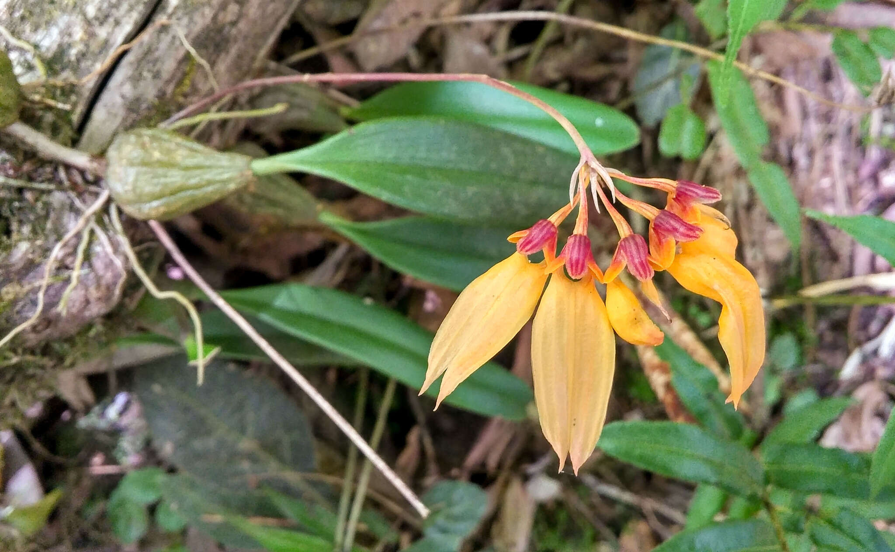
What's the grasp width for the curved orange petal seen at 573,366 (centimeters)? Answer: 1 cm
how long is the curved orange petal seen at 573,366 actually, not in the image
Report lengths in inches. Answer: 1 in
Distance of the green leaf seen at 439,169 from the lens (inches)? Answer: 5 in
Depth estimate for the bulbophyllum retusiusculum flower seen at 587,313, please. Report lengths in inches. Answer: 3 in
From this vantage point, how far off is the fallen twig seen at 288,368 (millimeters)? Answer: 117 mm
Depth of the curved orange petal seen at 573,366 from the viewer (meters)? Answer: 0.08 m
